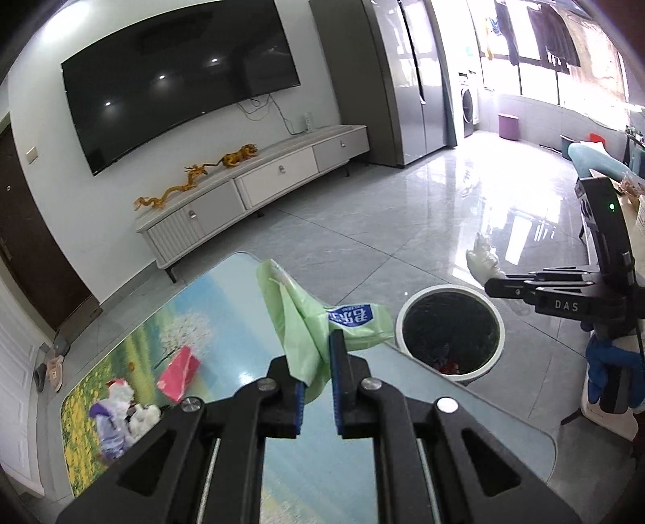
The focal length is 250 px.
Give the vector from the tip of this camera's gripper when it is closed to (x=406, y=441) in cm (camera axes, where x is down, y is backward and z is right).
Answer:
(0.7, 8.2, 2.2)

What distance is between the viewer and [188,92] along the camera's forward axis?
106.3cm

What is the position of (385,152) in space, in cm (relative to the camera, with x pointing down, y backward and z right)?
(-98.6, -183.8, 54.7)

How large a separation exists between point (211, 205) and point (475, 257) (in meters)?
1.383

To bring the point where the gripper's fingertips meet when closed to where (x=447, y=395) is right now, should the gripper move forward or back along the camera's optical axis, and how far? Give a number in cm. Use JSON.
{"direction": "forward", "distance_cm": 6.6}

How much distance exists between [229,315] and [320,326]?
10.79 inches

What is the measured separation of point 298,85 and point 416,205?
1261 millimetres

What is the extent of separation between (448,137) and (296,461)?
9.278ft

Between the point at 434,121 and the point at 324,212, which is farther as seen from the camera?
the point at 434,121

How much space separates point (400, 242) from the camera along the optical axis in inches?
44.77

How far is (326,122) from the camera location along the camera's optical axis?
6.121 ft

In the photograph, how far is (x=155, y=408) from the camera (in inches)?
7.61

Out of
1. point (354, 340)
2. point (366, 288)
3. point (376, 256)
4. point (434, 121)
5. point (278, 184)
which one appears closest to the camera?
point (354, 340)

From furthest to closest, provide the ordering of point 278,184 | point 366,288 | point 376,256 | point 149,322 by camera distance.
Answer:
1. point 278,184
2. point 376,256
3. point 366,288
4. point 149,322

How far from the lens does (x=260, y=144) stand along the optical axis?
5.286 feet

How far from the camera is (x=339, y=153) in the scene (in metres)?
1.731

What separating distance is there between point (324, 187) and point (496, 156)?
72.29 inches

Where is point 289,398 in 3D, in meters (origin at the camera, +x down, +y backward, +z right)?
(0.042, -0.074, -0.010)

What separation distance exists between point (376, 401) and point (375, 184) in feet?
5.895

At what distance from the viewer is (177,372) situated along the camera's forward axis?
247 mm

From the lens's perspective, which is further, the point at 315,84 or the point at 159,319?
the point at 315,84

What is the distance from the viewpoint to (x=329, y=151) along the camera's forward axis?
167.4 centimetres

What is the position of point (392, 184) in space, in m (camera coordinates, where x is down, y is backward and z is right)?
(-0.623, -1.637, 0.521)

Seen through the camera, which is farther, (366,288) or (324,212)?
(324,212)

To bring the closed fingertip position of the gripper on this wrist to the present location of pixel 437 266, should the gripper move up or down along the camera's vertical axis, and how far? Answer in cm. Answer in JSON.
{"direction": "up", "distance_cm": 5.7}

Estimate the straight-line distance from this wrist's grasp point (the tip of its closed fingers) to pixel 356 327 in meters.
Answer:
0.023

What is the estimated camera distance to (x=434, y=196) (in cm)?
141.0
